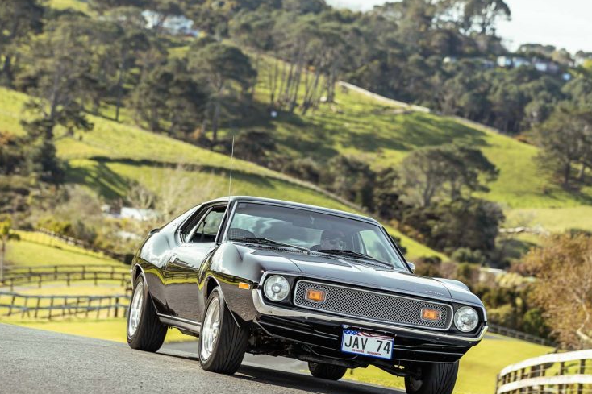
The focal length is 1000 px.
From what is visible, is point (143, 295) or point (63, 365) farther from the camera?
point (143, 295)

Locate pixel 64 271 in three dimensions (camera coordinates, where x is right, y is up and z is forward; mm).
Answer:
(-12314, -3947, 53708)

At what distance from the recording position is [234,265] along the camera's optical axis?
330 inches

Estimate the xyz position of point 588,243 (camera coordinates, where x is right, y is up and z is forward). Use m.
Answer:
(11.88, -1.90, 40.48)

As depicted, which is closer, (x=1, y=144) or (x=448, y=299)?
(x=448, y=299)

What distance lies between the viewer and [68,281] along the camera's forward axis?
5067cm

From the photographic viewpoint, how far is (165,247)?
35.0 ft

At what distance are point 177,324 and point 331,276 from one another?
2438 mm

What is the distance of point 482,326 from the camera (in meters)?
8.49

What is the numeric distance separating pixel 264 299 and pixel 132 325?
12.7ft

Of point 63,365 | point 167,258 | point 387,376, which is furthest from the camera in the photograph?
point 387,376

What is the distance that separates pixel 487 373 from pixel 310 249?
98.4 ft

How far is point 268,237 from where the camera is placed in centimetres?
927

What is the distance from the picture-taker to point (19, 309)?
40340mm

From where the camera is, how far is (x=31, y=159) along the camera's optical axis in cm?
7675

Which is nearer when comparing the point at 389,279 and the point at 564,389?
the point at 389,279

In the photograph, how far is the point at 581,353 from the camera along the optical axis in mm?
17163

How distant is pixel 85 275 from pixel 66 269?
111 cm

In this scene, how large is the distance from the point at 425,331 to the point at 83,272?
43.8 metres

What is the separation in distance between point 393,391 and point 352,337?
3.03 m

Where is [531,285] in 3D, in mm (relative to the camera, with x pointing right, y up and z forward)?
(15266, -5761, 64740)

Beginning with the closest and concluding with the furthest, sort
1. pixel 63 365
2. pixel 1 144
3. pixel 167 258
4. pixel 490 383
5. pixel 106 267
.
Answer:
pixel 63 365
pixel 167 258
pixel 490 383
pixel 106 267
pixel 1 144

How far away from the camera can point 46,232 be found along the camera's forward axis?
6737 centimetres
